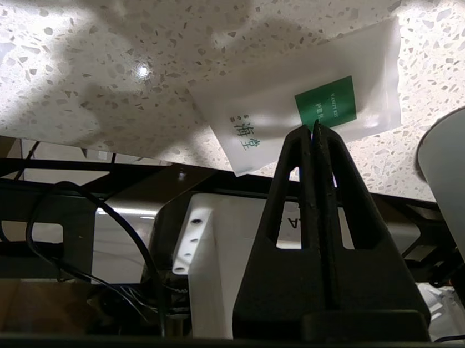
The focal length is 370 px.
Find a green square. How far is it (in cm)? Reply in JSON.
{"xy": [327, 102], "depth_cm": 17.5}
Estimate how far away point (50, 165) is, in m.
0.316
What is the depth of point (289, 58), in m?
0.162
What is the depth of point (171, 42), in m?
0.150
